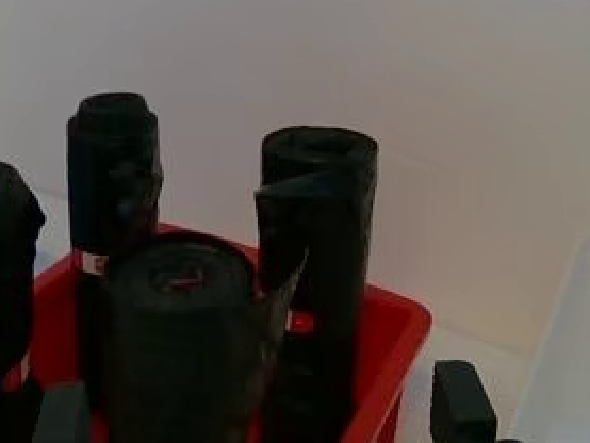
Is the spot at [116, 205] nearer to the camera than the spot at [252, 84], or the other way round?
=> The spot at [116, 205] sits closer.
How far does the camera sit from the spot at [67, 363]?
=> I'd estimate 16.7 inches.
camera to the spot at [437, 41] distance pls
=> Estimated at 17.9 inches.
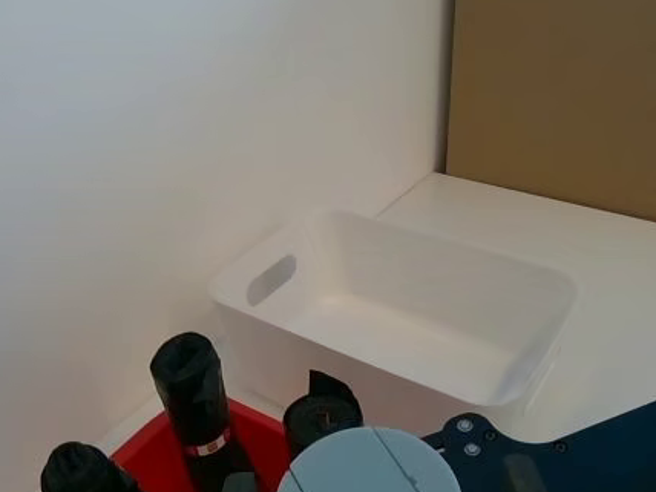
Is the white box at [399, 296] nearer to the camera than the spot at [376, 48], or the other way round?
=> The white box at [399, 296] sits closer.
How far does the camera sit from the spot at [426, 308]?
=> I'd estimate 25.6 inches.
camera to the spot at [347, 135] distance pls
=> Estimated at 30.7 inches.
